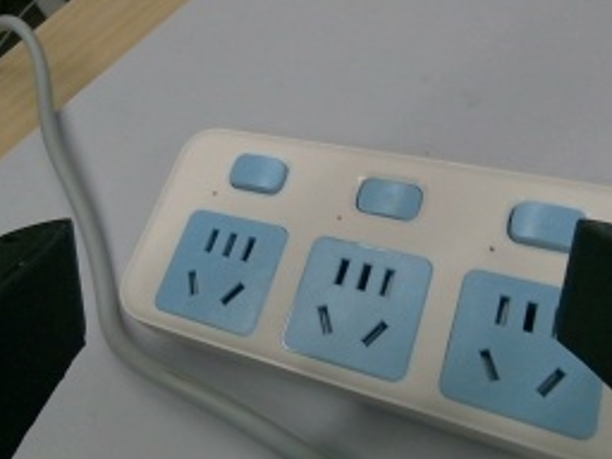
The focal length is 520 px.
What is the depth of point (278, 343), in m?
0.140
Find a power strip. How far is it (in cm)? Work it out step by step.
Position in the image: (357, 264)
Edge pixels: (417, 415), (487, 171)
Span in the image = √((487 - 417)² + (415 - 171)²) = 254 px
Actual span ≈ 6.9 cm
Distance from the camera = focal length · actual span / span in the image = 520 · 6.9 / 254 = 14.1 cm
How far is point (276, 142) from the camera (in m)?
0.168
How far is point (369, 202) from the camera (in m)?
0.151
